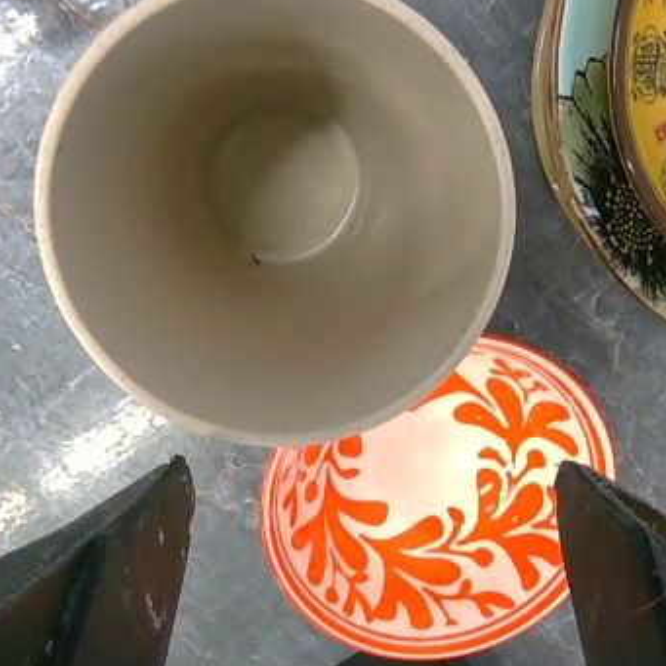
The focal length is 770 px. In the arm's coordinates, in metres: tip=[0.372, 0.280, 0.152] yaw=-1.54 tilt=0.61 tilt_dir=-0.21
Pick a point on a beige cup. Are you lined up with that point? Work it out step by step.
Beige cup: at (276, 170)
Where the gripper would land, going straight down: (315, 333)
Offset right in the picture: about -0.011 m
Offset up in the picture: about 0.057 m
Picture right, in the arm's axes = (cos(yaw), sin(yaw)) = (cos(-1.54), sin(-1.54)) = (0.031, -1.000)
Picture up, in the arm's axes = (-sin(yaw), cos(yaw)) = (1.000, 0.031)
Move = offset right * picture right + offset up * picture up = -0.011 * (0.031, -1.000) + 0.057 * (1.000, 0.031) = (0.057, 0.013) m
Target = tip + move = (0.372, 0.280) + (0.057, 0.013) = (0.429, 0.293) m
Length of the move = sqrt(0.057^2 + 0.013^2) = 0.058 m
Lined up (within 0.02 m)? 0.058 >= 0.02, so no
